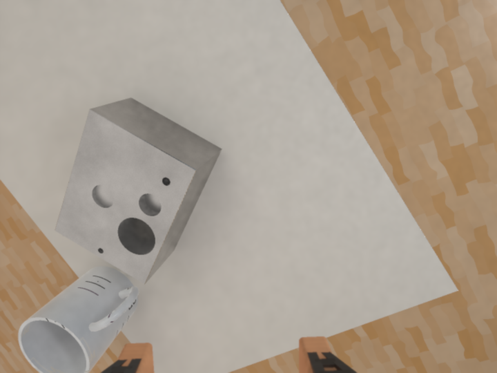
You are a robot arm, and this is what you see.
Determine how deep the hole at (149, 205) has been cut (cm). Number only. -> 1.2
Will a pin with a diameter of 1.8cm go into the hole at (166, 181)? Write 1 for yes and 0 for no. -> 0
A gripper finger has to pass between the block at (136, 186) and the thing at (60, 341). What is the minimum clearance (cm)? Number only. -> 4.6
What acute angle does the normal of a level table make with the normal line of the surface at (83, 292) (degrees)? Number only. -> 88
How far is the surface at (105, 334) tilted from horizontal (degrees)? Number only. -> 88
